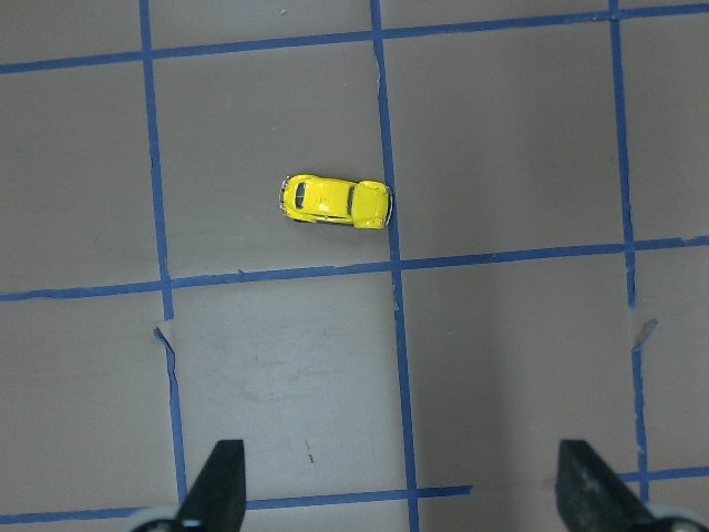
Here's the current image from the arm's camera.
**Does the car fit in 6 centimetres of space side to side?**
Yep

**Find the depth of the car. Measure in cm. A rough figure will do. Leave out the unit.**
50

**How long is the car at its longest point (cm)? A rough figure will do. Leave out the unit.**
11

